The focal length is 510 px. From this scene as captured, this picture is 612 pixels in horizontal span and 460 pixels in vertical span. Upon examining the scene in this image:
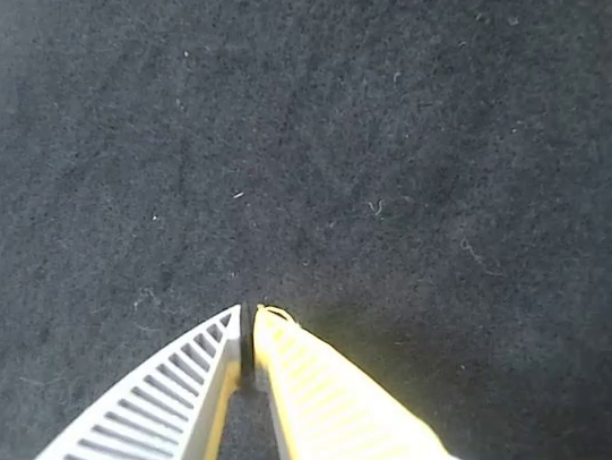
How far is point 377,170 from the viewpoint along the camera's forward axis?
14.6cm

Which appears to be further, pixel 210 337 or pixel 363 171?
pixel 363 171

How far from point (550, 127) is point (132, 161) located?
0.391 feet

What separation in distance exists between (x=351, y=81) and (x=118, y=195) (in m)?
0.08

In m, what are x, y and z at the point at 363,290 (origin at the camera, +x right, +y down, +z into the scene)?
(0.016, 0.016, 0.141)

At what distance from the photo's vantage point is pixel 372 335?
13.8cm

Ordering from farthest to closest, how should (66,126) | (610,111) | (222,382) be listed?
(66,126) > (610,111) > (222,382)

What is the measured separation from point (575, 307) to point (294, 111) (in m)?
0.09

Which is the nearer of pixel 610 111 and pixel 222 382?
pixel 222 382

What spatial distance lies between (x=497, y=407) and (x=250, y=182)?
0.09 metres

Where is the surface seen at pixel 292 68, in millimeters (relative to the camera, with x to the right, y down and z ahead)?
(-4, -48, 155)

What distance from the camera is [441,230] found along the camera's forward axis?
0.462 ft

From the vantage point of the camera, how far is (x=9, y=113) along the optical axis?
166 mm

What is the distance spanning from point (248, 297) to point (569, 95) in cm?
10.2

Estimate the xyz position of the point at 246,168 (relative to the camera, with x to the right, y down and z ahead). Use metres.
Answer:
(-0.018, -0.018, 0.152)

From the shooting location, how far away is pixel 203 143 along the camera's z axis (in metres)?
0.15

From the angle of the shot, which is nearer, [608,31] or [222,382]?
[222,382]

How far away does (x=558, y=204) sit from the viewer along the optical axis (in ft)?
0.45

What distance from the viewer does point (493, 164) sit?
14.2 cm

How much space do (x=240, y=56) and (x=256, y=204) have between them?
0.05 meters

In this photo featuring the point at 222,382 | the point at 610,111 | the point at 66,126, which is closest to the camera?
the point at 222,382

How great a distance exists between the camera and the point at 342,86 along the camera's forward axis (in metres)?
0.15

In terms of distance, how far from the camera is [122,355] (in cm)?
14.6
